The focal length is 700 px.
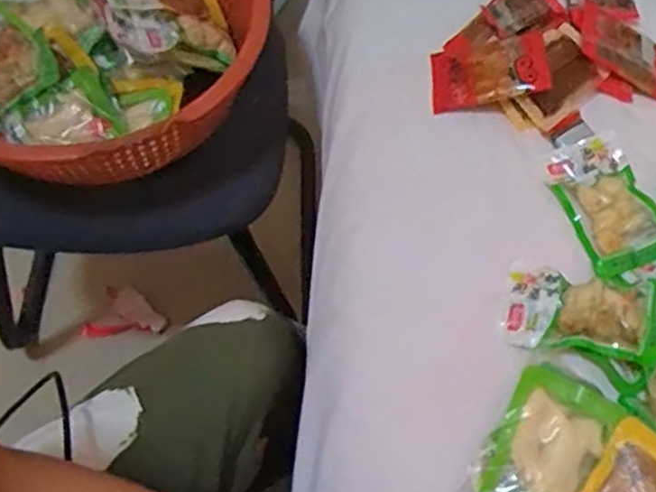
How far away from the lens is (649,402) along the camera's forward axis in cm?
51.1

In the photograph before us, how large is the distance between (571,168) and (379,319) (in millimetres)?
222

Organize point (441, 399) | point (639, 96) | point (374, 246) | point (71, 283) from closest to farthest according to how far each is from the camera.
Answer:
point (441, 399)
point (374, 246)
point (639, 96)
point (71, 283)

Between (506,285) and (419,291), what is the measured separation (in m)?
0.07

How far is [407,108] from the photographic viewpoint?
0.65 meters

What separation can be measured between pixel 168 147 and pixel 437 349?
0.31m

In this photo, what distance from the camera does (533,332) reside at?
0.54 m

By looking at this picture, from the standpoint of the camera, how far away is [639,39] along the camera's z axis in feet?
2.18

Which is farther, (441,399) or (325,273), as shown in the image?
(325,273)

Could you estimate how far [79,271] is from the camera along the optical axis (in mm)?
1122

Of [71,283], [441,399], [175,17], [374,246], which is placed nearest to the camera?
[441,399]

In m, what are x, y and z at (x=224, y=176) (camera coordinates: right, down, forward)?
(-0.106, -0.072, 0.731)

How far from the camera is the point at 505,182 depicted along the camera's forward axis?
0.61m

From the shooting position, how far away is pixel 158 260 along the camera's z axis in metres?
1.13

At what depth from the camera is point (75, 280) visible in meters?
1.12

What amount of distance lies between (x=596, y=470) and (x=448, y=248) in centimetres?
20.8

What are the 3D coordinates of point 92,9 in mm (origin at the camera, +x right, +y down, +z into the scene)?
(-246, -248, 744)

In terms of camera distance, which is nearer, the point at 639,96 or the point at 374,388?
the point at 374,388

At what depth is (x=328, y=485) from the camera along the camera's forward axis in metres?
0.54

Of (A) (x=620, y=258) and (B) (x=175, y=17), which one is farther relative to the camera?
(B) (x=175, y=17)

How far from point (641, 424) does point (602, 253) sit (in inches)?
5.83

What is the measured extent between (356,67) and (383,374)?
300mm

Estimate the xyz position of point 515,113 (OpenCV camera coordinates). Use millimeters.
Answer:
(175, -123, 642)
